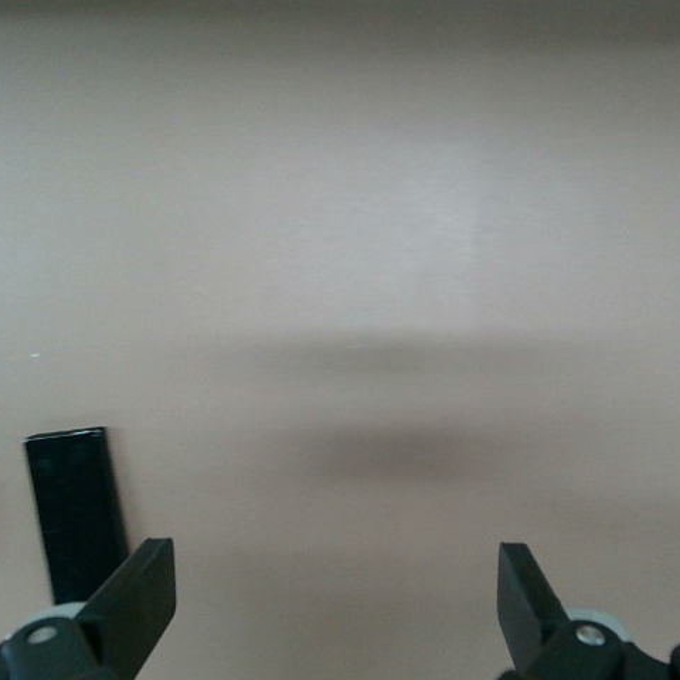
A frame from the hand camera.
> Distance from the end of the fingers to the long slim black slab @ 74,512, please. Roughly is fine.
41 cm.
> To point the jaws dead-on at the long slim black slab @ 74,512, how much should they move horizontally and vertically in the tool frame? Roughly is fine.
25 cm left / 11 cm down.
